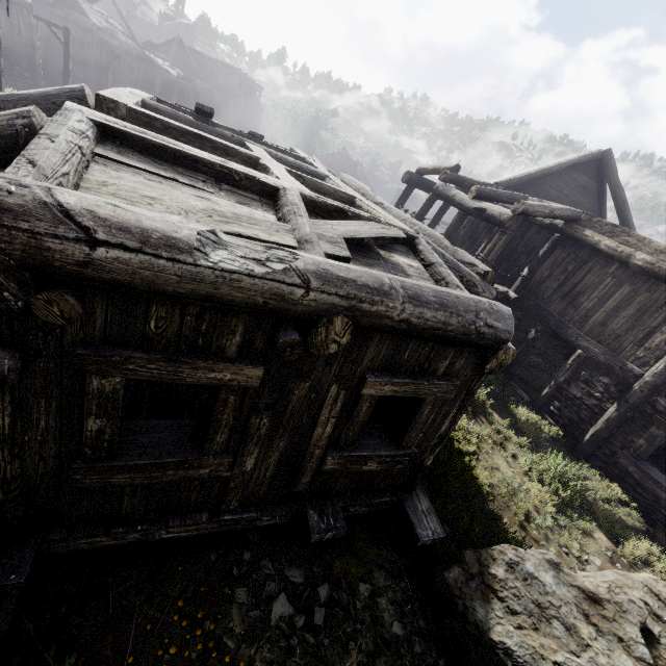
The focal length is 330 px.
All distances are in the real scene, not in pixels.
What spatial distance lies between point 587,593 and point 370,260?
4.87 meters

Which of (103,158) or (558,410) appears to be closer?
(103,158)

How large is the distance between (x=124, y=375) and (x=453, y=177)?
14250mm

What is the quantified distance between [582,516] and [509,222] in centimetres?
792

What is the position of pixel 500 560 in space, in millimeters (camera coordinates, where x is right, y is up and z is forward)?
(2110, -2873, 4207)

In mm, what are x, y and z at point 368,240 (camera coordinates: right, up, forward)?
(463, 1187, 4293)

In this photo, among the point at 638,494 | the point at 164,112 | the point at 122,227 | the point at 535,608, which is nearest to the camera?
the point at 122,227

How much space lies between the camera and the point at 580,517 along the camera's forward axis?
23.0ft

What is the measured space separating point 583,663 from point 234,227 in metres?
5.81

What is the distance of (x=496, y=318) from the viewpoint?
363 cm

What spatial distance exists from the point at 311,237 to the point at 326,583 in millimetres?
4035

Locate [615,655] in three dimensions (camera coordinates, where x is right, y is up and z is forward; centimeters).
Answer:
(316, -360, 372)

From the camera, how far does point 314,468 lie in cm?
379

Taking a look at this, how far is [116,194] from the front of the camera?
2.81 m

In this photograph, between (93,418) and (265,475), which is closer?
(93,418)

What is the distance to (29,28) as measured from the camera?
20656 millimetres

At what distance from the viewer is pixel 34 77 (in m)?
22.0

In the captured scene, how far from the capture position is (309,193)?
4.46 metres

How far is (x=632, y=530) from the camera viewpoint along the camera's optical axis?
734 centimetres

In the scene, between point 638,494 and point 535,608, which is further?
point 638,494

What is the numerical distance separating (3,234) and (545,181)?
1860 cm

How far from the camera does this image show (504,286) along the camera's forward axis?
12156 millimetres

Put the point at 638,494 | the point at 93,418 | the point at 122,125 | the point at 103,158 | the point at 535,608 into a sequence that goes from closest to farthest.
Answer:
the point at 93,418, the point at 103,158, the point at 122,125, the point at 535,608, the point at 638,494
